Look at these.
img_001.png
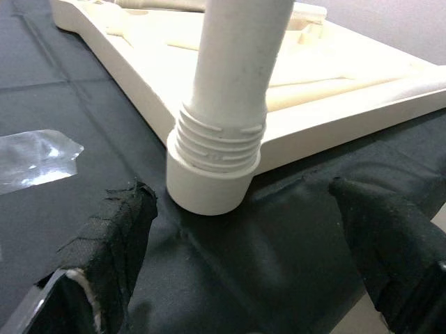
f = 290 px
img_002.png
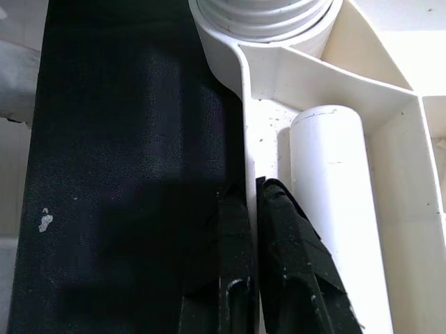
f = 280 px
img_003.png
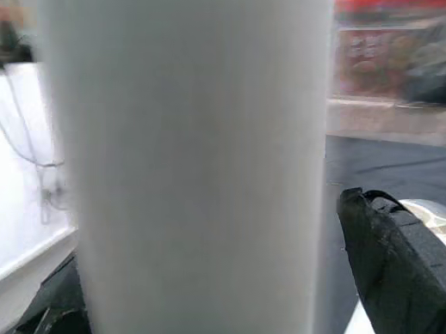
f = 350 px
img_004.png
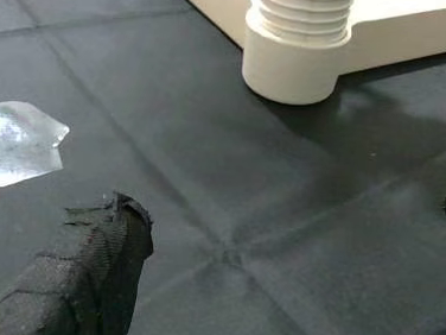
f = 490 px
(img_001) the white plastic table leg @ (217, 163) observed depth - 0.141m
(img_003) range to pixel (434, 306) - 0.060m
